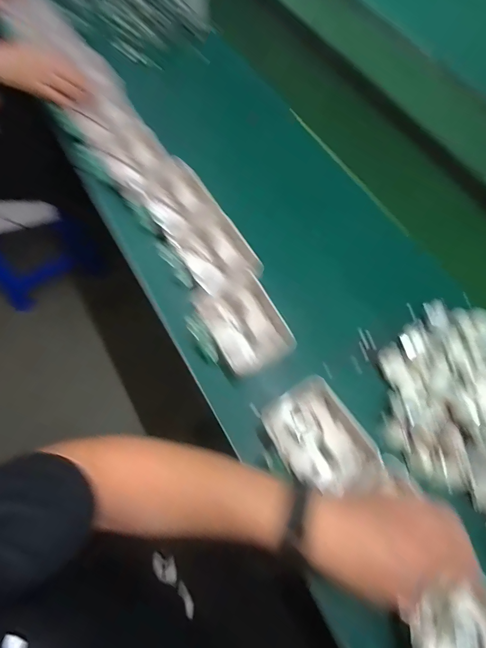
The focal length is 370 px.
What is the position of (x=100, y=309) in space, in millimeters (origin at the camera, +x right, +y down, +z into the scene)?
(-525, -52, 1360)

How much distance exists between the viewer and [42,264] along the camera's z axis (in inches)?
51.06

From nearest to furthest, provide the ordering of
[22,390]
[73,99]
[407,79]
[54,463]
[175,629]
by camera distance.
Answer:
[54,463] → [175,629] → [73,99] → [407,79] → [22,390]

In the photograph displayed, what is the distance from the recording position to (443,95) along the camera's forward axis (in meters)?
0.757

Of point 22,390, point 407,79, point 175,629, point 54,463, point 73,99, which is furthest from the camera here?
point 22,390

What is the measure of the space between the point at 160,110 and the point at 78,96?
0.565ft

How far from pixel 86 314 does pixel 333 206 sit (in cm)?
95.8

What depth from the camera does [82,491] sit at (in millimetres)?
312

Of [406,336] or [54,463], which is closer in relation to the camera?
[54,463]

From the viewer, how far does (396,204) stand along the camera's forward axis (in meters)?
0.803

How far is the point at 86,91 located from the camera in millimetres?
657

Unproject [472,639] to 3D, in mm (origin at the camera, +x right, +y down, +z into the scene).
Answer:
(236, 325, 379)

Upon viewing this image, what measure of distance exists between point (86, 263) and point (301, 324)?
855 millimetres

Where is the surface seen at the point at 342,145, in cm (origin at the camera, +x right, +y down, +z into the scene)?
(22.7, -40.9, 84.4)

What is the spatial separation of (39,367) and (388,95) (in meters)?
1.314

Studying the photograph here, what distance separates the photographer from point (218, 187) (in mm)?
859

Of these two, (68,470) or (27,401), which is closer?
(68,470)

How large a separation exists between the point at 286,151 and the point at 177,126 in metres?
0.246

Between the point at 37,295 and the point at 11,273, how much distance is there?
11.0 cm

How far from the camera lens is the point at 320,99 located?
0.831 metres

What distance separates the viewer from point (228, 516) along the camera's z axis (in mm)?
313

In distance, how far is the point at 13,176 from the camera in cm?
105.7

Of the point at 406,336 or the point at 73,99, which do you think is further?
the point at 73,99
